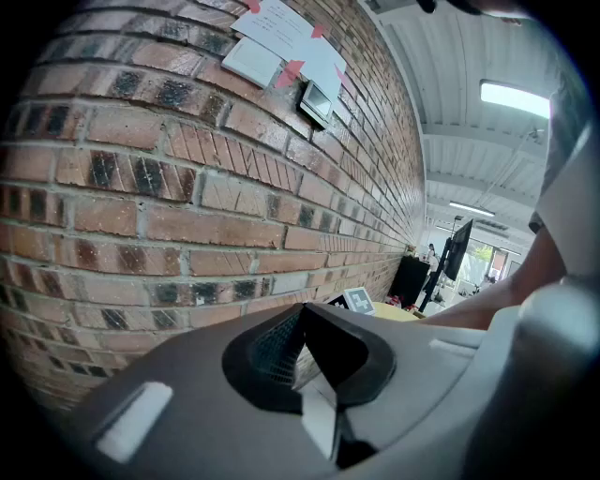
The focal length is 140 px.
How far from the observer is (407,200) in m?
1.103

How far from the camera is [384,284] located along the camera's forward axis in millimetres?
1387

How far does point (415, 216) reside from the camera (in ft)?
5.971

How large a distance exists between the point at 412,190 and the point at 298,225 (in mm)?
1515

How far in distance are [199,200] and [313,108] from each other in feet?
0.941

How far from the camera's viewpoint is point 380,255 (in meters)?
0.877

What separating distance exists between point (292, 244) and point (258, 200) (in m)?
0.129

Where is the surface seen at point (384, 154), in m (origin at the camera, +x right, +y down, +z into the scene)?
(0.393, -0.393, 0.545)

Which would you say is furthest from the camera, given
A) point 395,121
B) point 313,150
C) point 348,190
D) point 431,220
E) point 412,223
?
point 431,220

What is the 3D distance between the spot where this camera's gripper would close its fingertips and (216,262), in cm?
19.1

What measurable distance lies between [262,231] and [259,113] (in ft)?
0.696

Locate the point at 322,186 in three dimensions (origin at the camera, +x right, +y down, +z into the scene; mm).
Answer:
(56, -130, 337)

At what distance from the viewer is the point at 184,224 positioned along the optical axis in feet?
0.571

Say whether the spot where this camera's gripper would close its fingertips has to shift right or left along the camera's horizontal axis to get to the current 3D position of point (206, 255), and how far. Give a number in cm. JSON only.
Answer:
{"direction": "left", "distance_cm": 16.3}

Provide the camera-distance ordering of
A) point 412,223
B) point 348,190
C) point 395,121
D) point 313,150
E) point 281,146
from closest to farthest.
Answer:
point 281,146 → point 313,150 → point 348,190 → point 395,121 → point 412,223

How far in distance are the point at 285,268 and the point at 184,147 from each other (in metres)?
0.303

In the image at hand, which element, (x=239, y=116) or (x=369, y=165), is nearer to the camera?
(x=239, y=116)

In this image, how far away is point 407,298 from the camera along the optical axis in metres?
1.665

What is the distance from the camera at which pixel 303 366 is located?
62.3 centimetres

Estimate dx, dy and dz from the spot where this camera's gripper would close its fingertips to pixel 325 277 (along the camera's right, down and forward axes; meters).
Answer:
(0.080, 0.084, 0.366)

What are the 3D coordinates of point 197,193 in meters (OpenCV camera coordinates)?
(-0.150, -0.066, 0.175)

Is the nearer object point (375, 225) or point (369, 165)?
point (369, 165)

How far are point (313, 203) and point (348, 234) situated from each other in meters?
0.220

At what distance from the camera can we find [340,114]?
30.5 centimetres

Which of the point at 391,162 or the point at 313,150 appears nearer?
the point at 313,150

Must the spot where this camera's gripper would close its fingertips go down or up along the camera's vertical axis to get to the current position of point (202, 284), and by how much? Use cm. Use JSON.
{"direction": "down", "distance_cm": 2.8}

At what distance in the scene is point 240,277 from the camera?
0.261m
